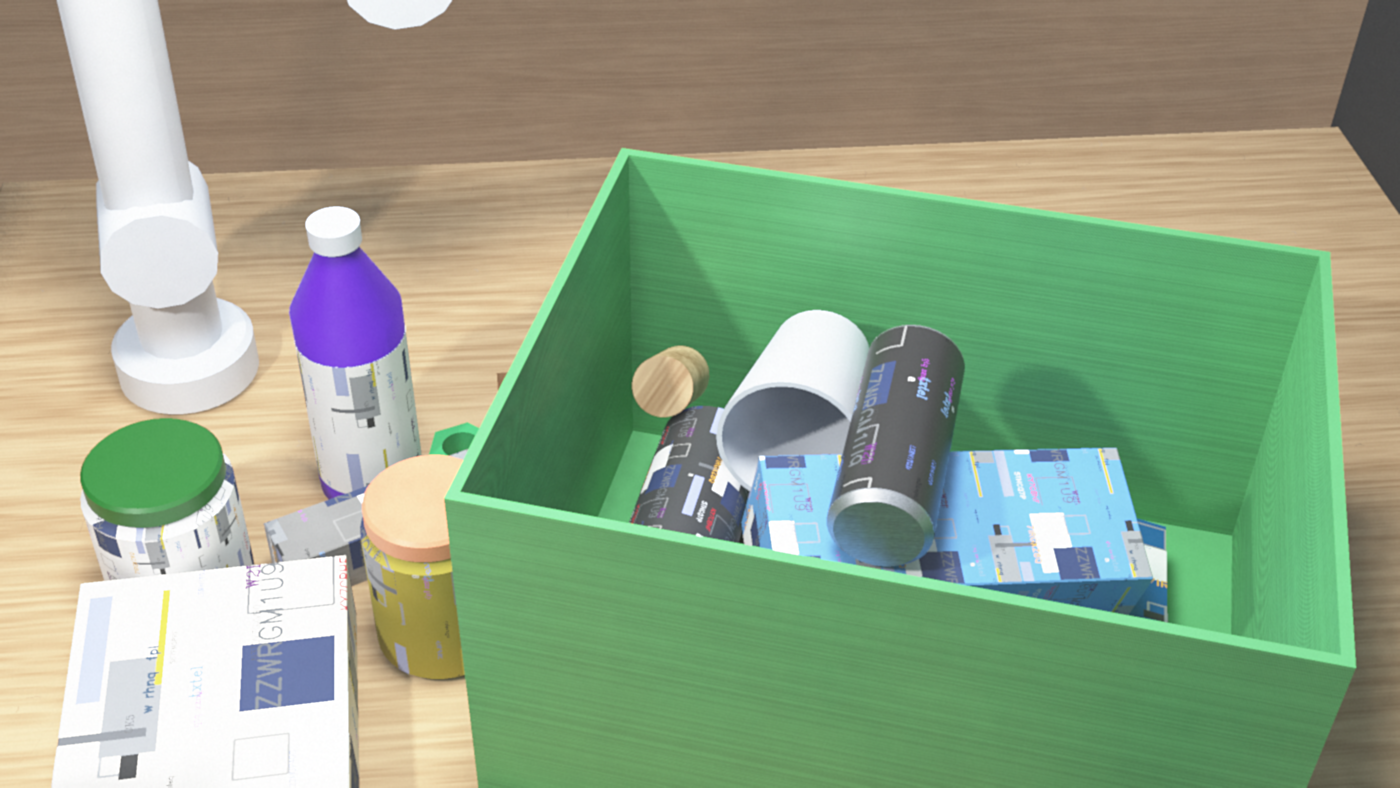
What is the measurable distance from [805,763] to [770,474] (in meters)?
0.146

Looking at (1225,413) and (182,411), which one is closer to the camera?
(1225,413)

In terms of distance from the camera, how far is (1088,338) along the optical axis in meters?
0.995

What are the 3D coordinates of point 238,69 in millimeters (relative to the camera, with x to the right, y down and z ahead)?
(-744, -523, 2747)

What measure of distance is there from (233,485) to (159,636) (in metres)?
0.098

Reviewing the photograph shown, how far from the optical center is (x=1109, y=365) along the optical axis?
100.4cm

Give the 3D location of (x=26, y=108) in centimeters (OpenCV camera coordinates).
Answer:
(-104.8, -44.4, 265.0)

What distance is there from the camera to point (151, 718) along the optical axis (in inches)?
34.90

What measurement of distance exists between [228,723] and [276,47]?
2104 millimetres

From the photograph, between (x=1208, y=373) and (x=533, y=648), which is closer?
(x=533, y=648)

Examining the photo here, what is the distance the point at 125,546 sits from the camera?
949 mm

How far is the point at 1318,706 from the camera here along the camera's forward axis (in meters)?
0.726

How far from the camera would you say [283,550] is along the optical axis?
0.998 metres

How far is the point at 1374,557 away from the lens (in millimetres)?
1058

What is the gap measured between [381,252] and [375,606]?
40.2cm

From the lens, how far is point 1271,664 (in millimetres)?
717
